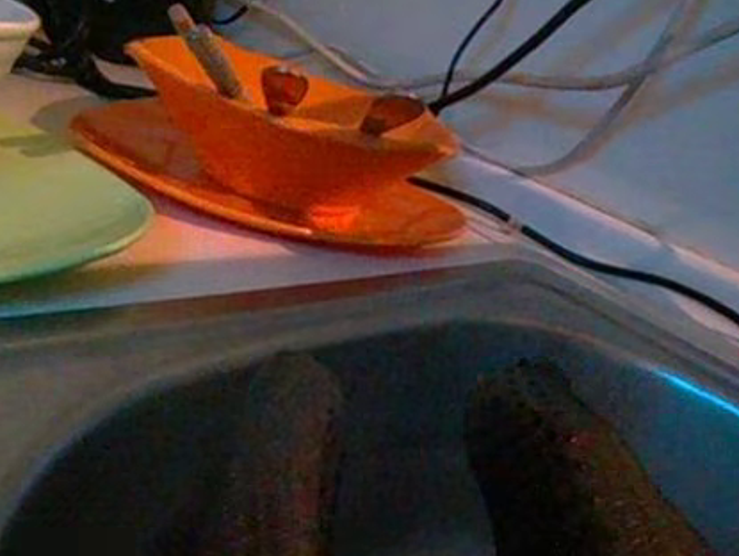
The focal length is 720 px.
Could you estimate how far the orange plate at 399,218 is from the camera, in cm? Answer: around 40.5 cm
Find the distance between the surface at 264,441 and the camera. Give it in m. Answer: around 0.074 m
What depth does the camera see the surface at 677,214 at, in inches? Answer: around 18.0 in
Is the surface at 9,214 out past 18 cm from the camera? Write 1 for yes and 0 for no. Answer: 1
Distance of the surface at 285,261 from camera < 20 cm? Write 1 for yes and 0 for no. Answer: 0
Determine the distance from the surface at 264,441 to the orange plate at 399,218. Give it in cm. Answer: around 33.6 cm
